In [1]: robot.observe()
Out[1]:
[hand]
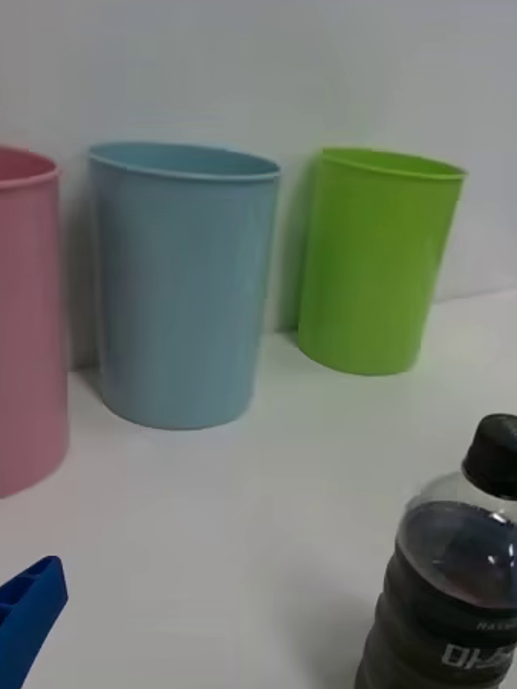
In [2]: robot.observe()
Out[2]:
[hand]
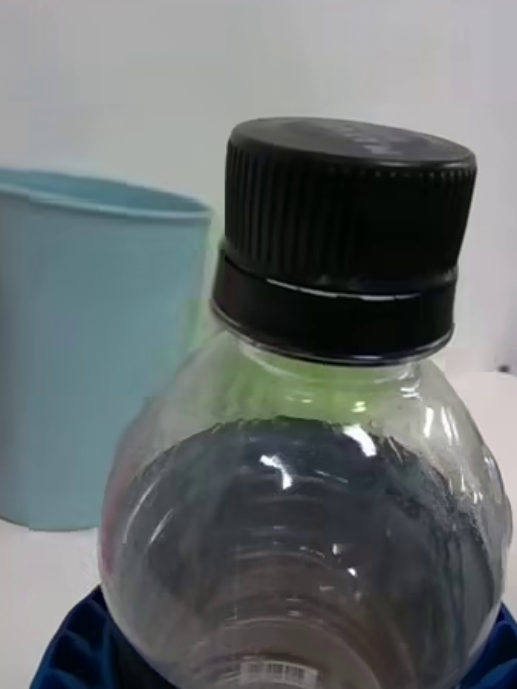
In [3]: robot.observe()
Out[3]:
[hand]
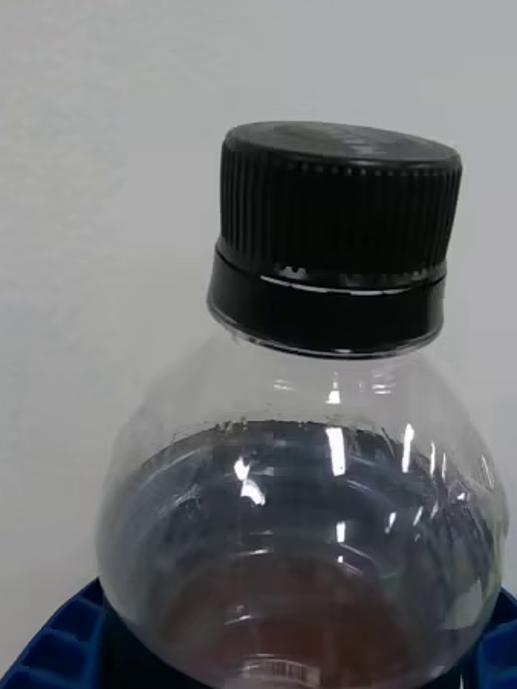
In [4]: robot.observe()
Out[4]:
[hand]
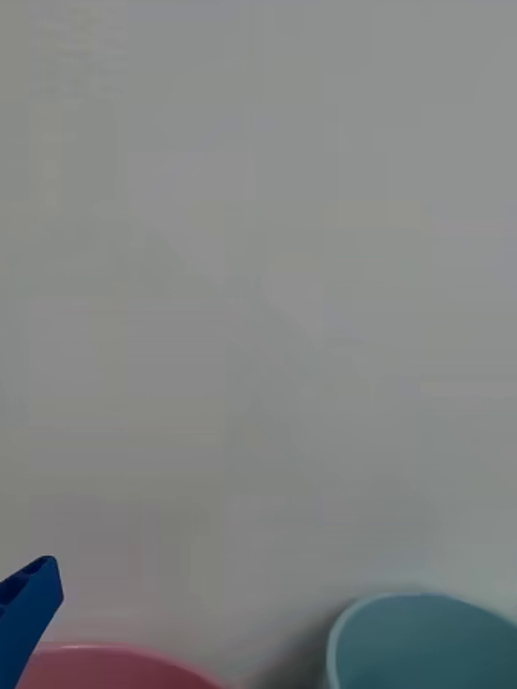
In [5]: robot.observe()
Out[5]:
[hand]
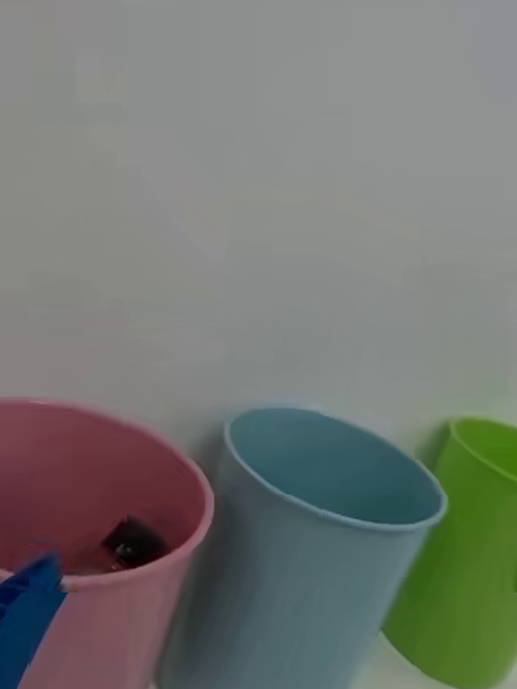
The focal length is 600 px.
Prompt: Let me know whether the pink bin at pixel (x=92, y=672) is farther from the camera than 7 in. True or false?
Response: true

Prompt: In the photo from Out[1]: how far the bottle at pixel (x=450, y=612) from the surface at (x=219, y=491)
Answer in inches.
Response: about 10.2 in

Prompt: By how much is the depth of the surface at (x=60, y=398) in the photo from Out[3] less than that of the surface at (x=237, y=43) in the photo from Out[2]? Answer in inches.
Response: 11.7 in

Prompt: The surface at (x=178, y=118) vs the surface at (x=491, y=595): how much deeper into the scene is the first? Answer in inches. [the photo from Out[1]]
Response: about 14.2 in

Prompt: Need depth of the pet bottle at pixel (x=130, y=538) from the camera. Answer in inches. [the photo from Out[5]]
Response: about 13.5 in

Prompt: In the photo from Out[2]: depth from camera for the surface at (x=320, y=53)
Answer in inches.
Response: about 22.4 in

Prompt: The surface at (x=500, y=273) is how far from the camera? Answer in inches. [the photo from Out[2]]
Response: about 34.1 in

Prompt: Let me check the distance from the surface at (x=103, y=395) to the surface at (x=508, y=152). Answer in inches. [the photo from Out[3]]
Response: about 7.0 in

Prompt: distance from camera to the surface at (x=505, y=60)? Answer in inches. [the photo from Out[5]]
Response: about 18.3 in

